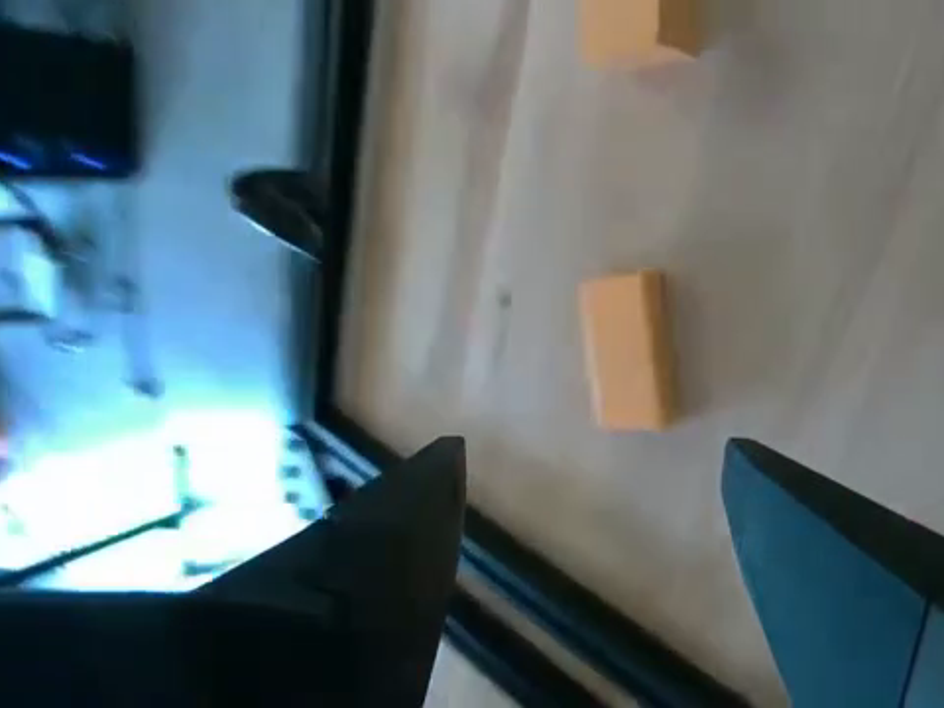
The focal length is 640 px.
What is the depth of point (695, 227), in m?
0.233
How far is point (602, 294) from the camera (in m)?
0.246
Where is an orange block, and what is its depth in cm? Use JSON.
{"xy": [624, 297], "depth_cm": 24.1}
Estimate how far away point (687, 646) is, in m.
0.275
